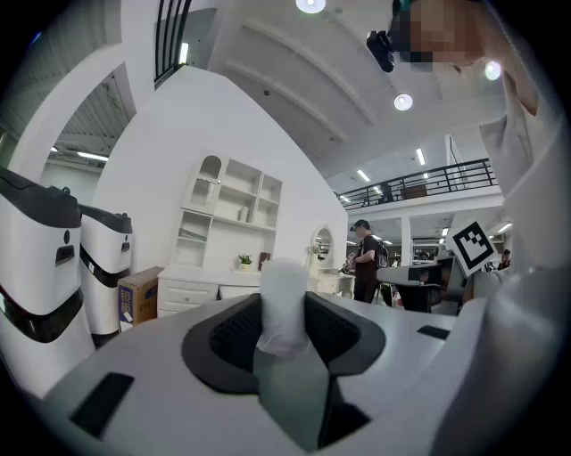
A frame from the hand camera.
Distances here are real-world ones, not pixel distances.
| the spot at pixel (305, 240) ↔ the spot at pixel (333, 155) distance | 482cm |
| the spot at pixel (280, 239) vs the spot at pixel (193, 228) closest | the spot at pixel (193, 228) |
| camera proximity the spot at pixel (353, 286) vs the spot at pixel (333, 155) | the spot at pixel (353, 286) |
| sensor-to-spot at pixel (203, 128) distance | 128cm |
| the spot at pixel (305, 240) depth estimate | 205cm |
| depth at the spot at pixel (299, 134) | 458cm |
